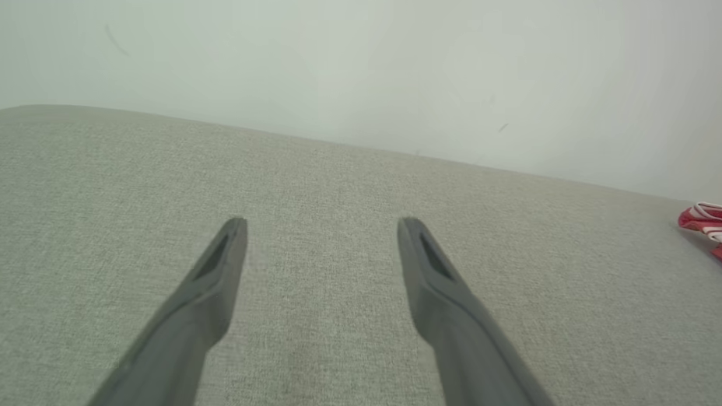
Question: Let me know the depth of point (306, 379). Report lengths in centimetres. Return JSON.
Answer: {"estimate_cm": 18.1}

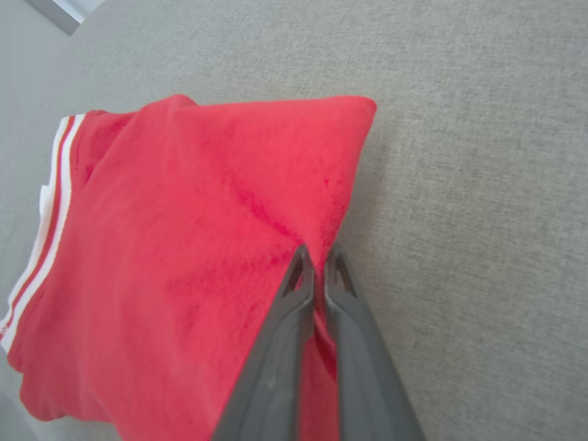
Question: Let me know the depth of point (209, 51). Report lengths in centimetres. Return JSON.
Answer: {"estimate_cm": 23.3}

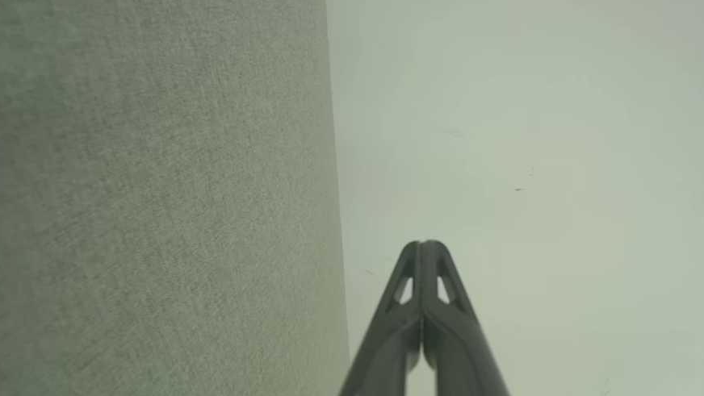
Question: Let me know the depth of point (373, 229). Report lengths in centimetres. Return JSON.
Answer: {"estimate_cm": 63.7}

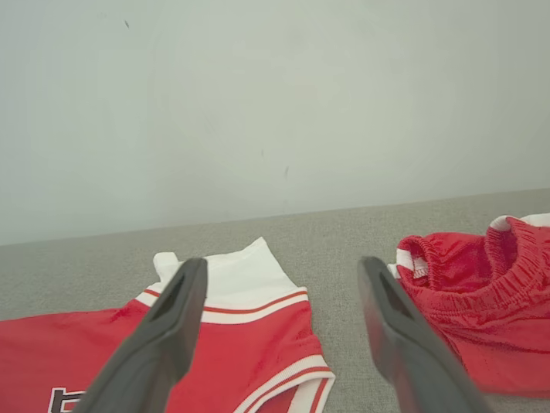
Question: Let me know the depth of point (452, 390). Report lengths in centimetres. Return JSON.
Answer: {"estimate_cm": 6.5}

